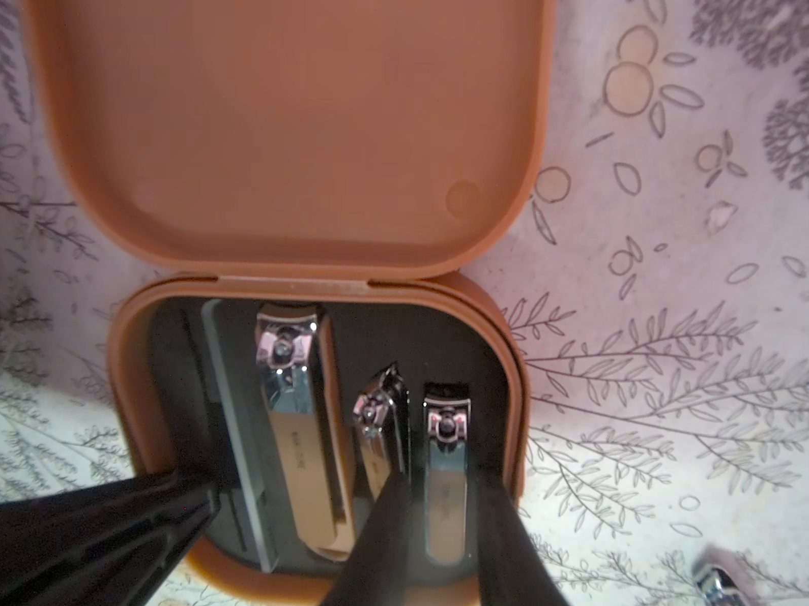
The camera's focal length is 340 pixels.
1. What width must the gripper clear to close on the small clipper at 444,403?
1.2 cm
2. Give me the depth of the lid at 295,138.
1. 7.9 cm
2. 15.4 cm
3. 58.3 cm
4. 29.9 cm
1
